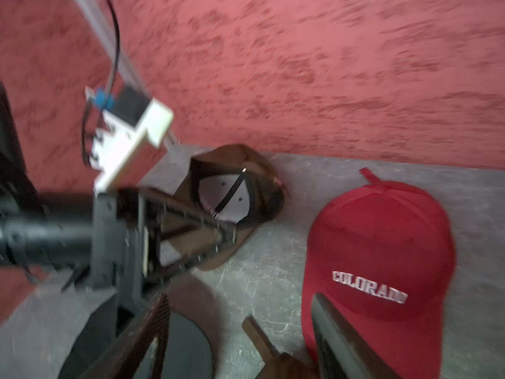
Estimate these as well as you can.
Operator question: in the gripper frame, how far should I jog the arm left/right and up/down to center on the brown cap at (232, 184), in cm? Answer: Move 2.2 centimetres to the left and 14.5 centimetres down.
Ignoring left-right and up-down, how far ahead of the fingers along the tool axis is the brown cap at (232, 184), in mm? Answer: Approximately 409 millimetres.
